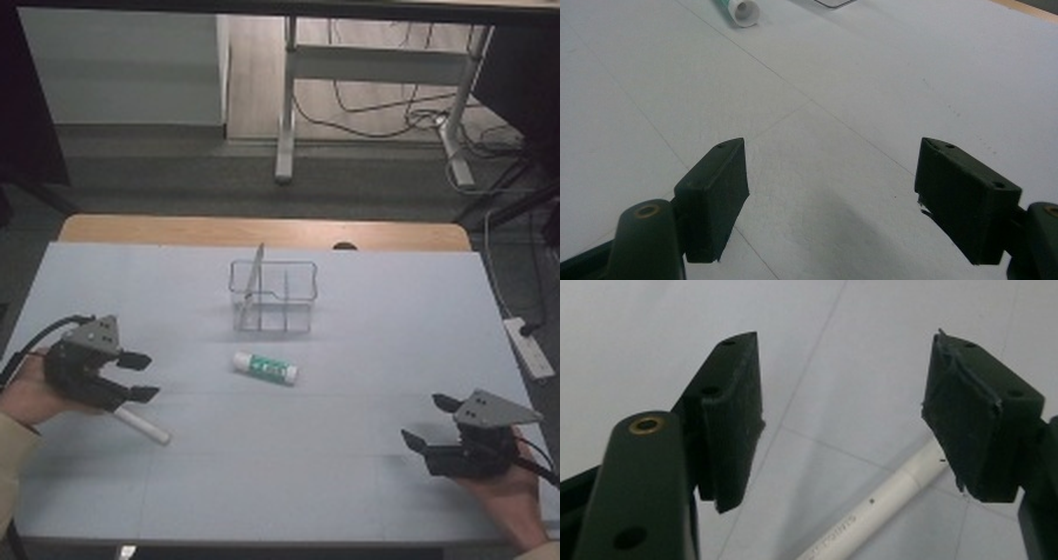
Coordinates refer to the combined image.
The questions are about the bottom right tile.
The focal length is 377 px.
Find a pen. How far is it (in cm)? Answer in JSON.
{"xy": [859, 524], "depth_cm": 16.3}
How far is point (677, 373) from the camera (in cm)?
18.6
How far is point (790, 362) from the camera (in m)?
0.19
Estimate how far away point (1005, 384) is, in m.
0.09
